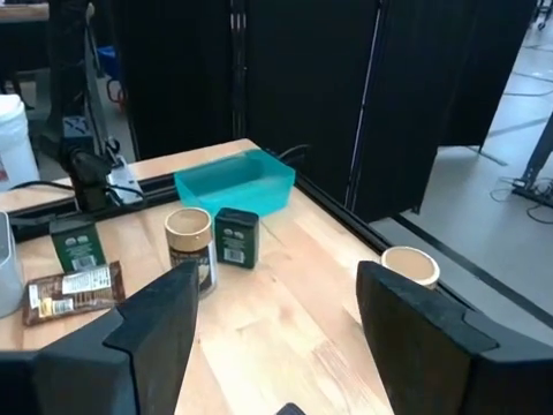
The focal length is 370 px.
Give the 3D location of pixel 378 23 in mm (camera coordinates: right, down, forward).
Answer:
(370, -676, 1404)

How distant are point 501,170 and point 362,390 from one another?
2.708 m

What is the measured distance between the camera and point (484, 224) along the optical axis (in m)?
2.116

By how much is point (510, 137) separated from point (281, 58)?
2571mm

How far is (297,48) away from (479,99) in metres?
1.855

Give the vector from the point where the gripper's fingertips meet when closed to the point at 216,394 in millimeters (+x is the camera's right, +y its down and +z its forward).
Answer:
(-64, 177, 273)

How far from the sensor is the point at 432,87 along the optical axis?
1.686 m

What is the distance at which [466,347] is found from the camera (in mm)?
63

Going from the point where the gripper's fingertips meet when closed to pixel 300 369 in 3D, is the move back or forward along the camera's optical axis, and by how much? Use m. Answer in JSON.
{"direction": "forward", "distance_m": 0.305}

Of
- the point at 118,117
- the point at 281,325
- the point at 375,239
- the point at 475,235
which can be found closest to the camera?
the point at 281,325

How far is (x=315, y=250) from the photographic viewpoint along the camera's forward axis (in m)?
0.582

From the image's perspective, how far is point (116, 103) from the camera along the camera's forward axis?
3.140 meters

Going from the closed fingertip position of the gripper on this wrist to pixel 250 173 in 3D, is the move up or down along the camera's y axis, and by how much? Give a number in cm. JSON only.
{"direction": "up", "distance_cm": 8.5}

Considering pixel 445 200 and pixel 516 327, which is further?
pixel 445 200

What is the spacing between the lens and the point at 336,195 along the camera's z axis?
5.848 feet

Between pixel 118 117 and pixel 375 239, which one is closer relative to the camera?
pixel 375 239

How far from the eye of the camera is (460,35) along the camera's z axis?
63.17 inches

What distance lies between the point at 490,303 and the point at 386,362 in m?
1.781

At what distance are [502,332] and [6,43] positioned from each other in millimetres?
2863

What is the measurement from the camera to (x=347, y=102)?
5.018ft

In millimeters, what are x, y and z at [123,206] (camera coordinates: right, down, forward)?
(-266, -1, 627)

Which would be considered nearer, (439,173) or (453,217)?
(453,217)

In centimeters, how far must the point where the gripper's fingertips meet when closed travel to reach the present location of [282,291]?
41.1

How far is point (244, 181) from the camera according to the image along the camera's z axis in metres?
0.719

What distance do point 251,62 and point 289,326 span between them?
104.6cm

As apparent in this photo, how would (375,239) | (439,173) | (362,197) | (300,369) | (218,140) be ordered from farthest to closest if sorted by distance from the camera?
(439,173), (362,197), (218,140), (375,239), (300,369)

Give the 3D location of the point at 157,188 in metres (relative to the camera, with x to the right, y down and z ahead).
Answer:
(-0.225, -0.036, 0.684)
